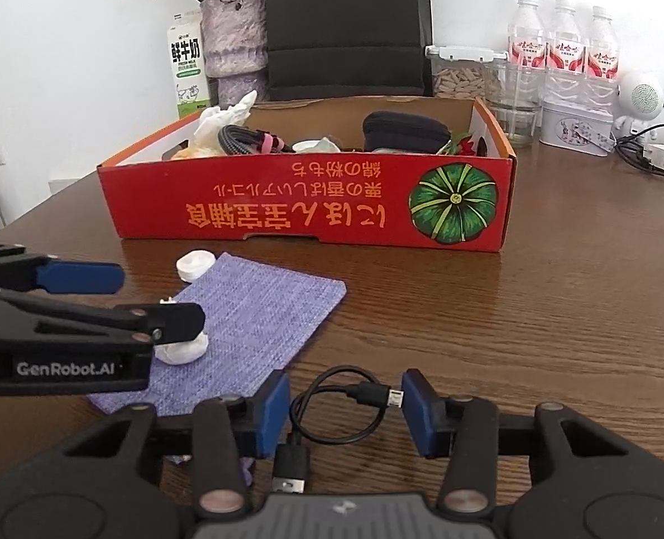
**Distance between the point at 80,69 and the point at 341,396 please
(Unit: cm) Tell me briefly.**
My estimate is 115.7cm.

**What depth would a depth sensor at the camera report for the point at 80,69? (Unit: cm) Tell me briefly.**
The camera is 88.5cm from the point at 80,69.

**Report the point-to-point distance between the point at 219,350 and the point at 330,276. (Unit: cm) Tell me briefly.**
It's about 9.0cm.

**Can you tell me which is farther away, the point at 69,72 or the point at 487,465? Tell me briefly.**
Farther: the point at 69,72

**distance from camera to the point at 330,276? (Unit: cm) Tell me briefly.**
It's roughly 26.9cm from the lens.

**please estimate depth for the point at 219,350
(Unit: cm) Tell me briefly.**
Roughly 21.4cm from the viewpoint.

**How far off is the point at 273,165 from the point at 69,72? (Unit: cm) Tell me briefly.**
roughly 106.2cm

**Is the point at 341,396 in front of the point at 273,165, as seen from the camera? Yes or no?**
yes

